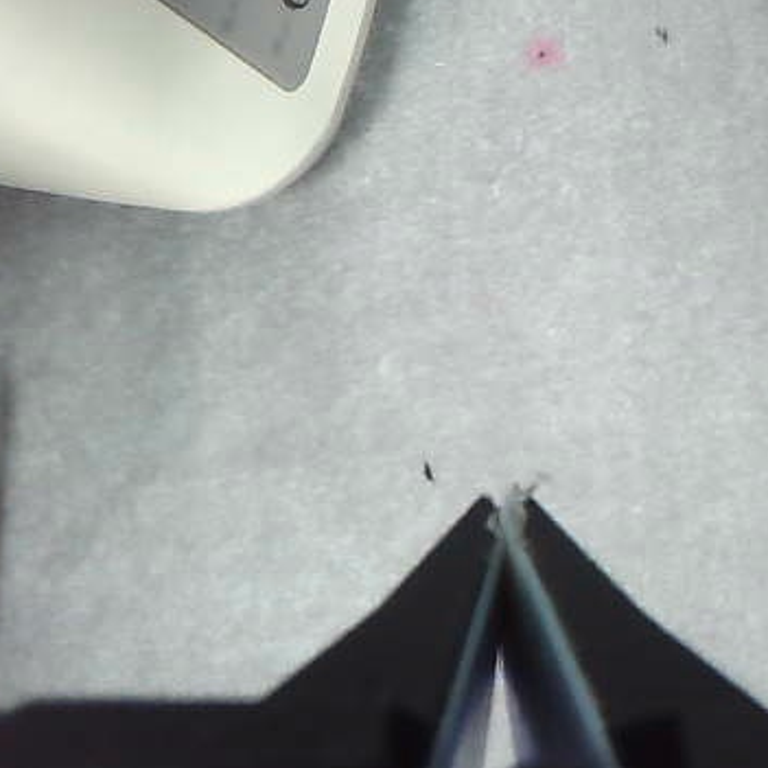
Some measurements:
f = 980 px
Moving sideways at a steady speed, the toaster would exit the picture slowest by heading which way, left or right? Right.
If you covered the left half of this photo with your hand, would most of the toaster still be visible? No.
